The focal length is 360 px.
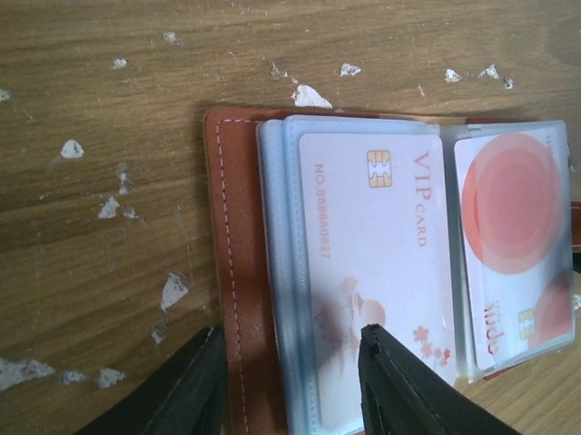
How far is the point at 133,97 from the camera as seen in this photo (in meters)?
0.090

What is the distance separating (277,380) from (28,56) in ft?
0.331

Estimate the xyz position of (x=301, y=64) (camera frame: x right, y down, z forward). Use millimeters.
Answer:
(4, -49, 111)

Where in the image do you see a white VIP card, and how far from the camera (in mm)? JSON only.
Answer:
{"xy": [377, 263], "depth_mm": 109}

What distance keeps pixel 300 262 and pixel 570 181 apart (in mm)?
161

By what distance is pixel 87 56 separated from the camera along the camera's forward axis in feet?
0.279

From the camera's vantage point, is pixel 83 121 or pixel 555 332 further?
pixel 555 332

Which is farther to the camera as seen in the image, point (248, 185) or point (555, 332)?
point (555, 332)

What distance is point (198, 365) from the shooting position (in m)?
0.074

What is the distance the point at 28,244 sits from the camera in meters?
0.080

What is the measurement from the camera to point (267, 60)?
10.6 centimetres

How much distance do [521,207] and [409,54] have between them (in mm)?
72

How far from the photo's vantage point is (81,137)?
3.33 inches

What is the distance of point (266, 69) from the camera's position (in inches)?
4.15

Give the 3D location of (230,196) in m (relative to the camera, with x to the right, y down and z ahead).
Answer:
(-0.016, -0.007, 0.094)

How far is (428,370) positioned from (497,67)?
0.142 metres

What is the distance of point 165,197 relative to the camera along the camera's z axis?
93 mm

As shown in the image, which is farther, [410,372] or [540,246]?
[540,246]
